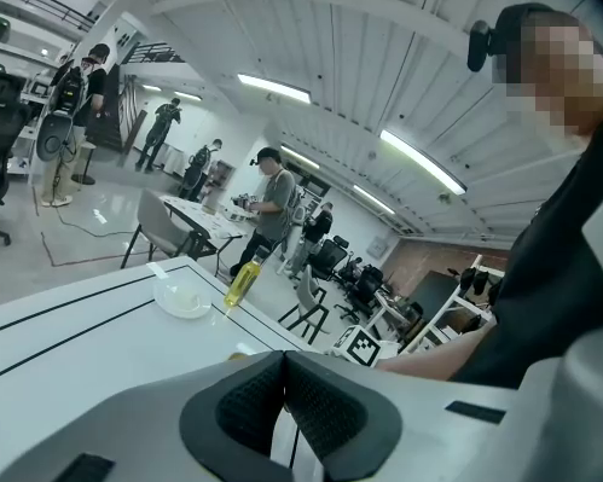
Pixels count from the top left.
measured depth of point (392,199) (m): 4.73
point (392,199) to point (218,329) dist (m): 5.26
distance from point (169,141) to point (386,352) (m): 7.07
